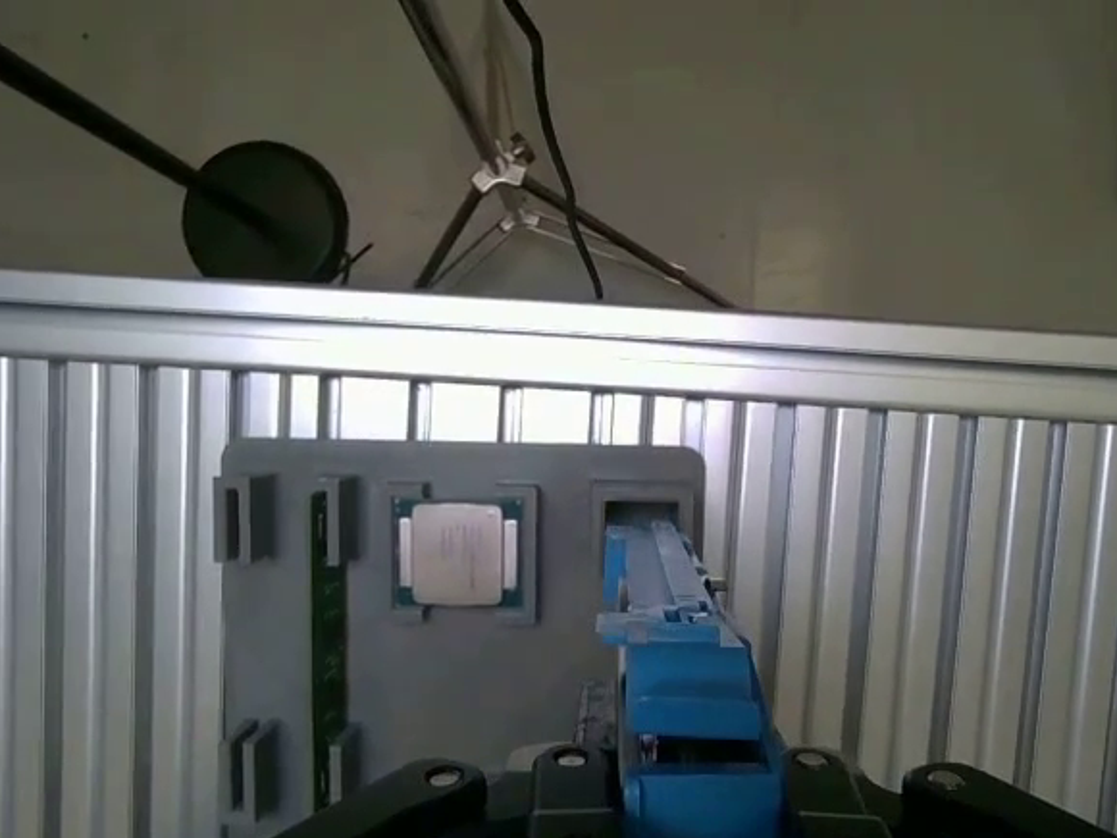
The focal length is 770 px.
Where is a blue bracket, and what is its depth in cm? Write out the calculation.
Location: (700, 742)
Endpoints: (621, 724), (764, 703)
Size in the image = sqrt((764 - 621)^2 + (724 - 703)^2) = 145 px
Physical size ≈ 2.3 cm
Depth = focal length * physical size / size in the image = 770 * 2.3 / 145 = 12.2 cm
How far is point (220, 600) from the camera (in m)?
0.328
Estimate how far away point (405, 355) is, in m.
0.326
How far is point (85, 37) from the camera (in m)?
1.102
